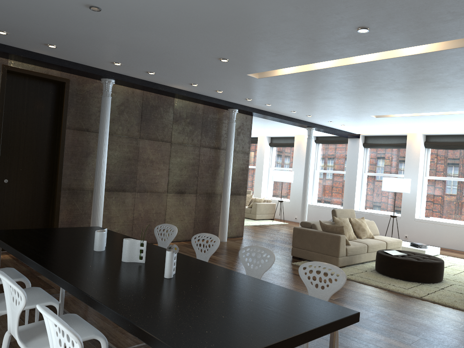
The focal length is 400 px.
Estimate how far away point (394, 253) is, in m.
6.755
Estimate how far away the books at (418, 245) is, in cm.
901.9
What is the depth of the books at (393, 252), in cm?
676.7
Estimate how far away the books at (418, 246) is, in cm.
901.9
